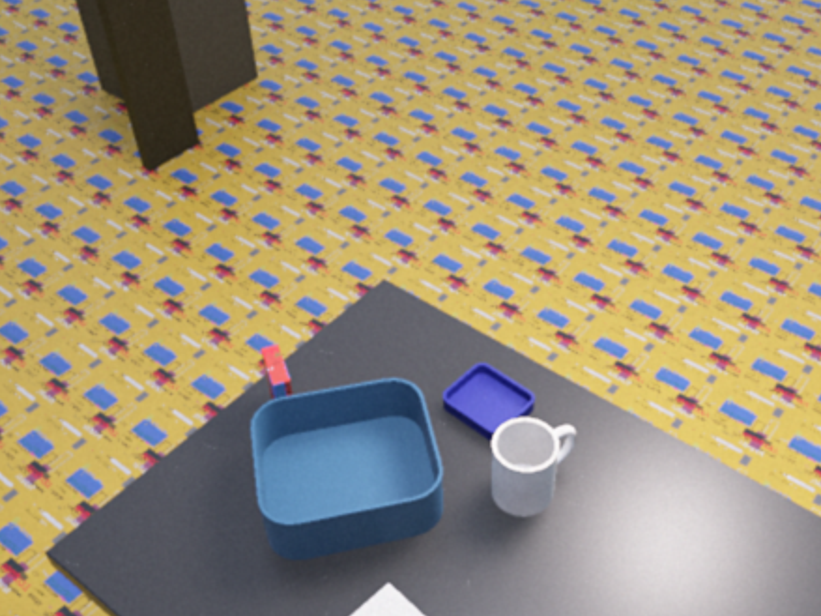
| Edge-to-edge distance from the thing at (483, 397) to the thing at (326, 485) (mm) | 38 |
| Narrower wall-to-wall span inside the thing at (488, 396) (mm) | 73 |
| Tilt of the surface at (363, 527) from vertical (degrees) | 0 |
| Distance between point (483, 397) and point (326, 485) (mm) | 222 |
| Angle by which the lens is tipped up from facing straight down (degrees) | 46 |
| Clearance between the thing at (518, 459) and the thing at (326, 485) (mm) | 57 |
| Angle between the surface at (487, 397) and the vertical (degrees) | 90 |
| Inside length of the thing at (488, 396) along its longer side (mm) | 87 |
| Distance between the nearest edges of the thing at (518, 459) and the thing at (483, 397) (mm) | 38 |
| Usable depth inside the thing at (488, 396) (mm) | 15 |
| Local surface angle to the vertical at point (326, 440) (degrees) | 90 |
